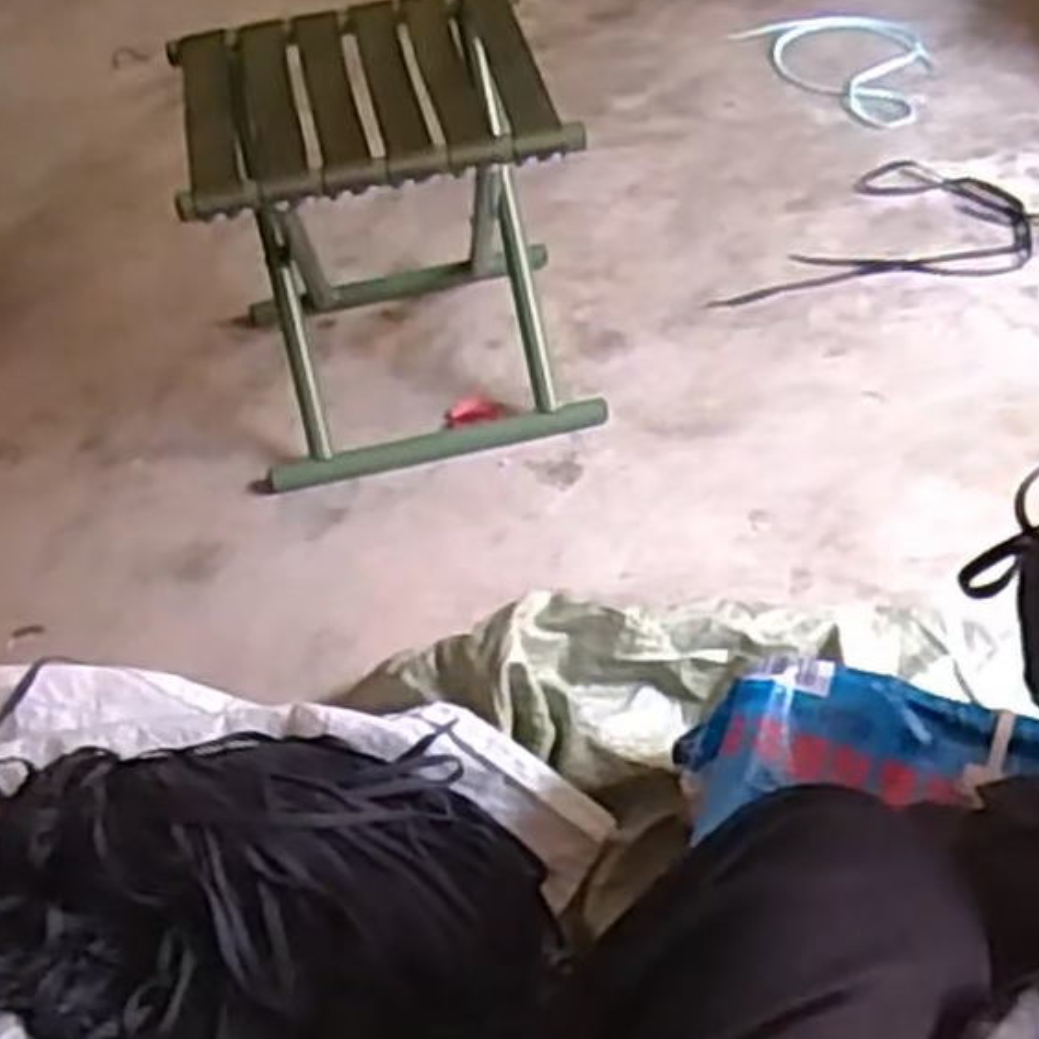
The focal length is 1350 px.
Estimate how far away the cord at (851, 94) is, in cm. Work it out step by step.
Opposite edges: (747, 29), (913, 123)
Actual size ≈ 22.6 cm
Size in the image = √((913 − 747)² + (123 − 29)²) = 191 px
Distance = focal length × actual size / size in the image = 1350 × 22.6 / 191 = 159.7 cm
